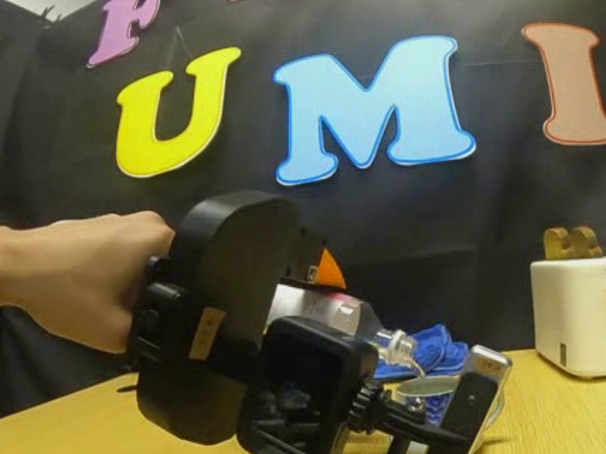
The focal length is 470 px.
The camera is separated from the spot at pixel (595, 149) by 63.5cm.
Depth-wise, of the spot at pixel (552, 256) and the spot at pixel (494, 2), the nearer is the spot at pixel (552, 256).
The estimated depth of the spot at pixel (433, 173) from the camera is 70.2cm.
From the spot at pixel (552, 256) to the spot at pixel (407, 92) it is 40.5cm.
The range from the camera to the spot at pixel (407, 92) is 74.4cm.
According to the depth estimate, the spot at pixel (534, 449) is 26.6cm from the camera.
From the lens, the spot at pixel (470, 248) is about 66.6cm away.
